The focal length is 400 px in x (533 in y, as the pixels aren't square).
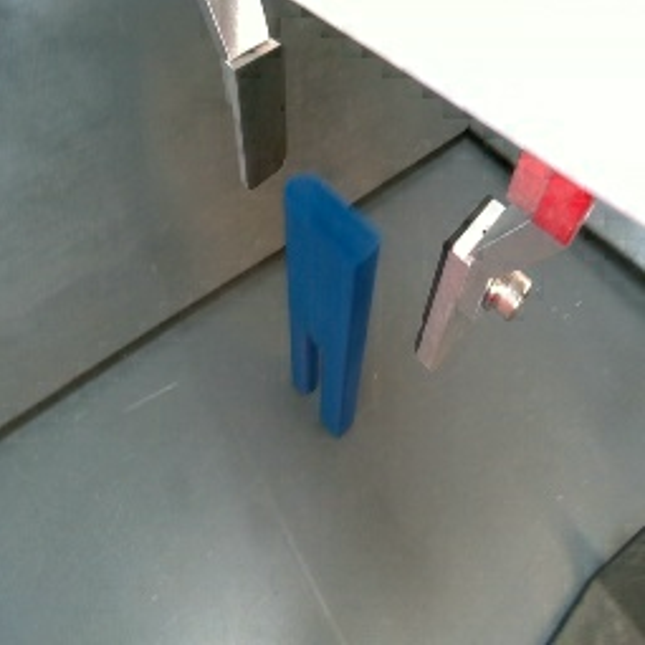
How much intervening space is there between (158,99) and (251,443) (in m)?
0.15

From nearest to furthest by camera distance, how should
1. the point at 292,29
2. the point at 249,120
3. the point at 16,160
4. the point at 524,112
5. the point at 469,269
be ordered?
the point at 524,112
the point at 469,269
the point at 249,120
the point at 16,160
the point at 292,29

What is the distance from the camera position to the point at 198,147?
23.0 cm

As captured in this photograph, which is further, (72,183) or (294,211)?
(72,183)

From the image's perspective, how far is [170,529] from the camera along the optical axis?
18.5cm

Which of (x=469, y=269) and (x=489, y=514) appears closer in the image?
(x=469, y=269)

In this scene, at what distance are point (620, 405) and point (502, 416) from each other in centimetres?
6.8

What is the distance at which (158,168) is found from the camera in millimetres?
221

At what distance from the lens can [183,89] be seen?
8.79 inches

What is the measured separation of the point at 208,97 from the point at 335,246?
145mm

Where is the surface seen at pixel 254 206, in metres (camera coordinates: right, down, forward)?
(-0.043, -0.055, 0.248)

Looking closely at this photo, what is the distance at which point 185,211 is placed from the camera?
9.04 inches

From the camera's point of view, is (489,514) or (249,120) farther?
(489,514)

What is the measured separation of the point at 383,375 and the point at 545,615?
0.11 meters

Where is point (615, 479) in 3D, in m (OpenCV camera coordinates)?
(0.148, 0.060, 0.202)

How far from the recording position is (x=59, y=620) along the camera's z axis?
0.548 ft

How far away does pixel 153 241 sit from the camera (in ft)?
0.73

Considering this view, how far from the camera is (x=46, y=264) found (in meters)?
0.20

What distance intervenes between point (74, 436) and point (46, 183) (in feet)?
0.33

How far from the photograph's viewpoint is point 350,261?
12.9 cm

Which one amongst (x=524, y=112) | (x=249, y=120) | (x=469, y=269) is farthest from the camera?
(x=249, y=120)

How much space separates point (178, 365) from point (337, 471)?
0.10 m

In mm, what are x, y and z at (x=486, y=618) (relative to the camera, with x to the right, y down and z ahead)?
(71, 97, 172)
